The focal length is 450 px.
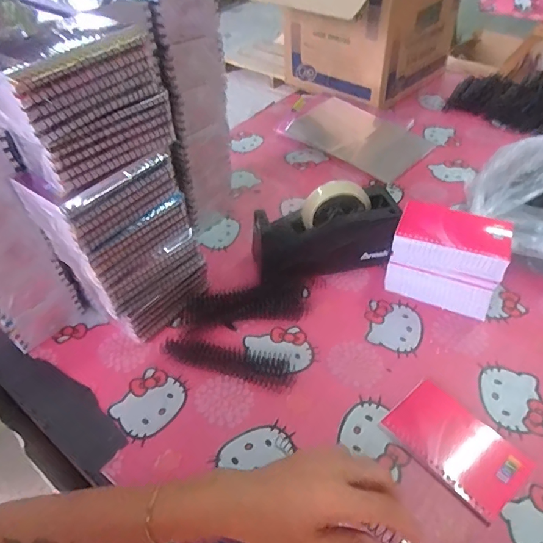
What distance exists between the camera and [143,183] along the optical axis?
1.553ft

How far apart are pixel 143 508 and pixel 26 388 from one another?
287 millimetres

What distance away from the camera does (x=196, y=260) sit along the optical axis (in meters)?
0.591

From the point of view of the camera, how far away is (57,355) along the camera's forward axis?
57.8 cm

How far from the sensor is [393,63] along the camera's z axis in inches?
38.50

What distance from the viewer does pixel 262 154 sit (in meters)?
0.930

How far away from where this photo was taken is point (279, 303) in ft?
2.011

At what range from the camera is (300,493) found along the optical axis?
0.335 m

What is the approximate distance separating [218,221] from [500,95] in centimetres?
70.2

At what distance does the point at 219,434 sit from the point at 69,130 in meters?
0.335

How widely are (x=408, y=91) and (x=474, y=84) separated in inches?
5.77

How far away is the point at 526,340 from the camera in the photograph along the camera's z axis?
56.6 cm

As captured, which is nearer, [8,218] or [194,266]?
[8,218]

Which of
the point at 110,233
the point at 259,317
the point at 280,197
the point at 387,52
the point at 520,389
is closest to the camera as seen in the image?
the point at 110,233

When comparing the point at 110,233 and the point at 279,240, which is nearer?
the point at 110,233

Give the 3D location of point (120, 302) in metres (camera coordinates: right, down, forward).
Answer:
(-0.175, 0.036, 0.524)

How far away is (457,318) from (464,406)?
0.133 metres

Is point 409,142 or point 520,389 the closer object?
point 520,389

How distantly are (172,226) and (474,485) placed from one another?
0.422 m

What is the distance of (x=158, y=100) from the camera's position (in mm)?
450

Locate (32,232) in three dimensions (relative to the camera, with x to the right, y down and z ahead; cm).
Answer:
(-26.9, -4.4, 50.9)

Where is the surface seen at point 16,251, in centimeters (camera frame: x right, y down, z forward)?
(-28.6, -2.2, 50.6)

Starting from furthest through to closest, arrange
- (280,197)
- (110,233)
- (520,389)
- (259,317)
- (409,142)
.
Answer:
(409,142) > (280,197) > (259,317) > (520,389) > (110,233)
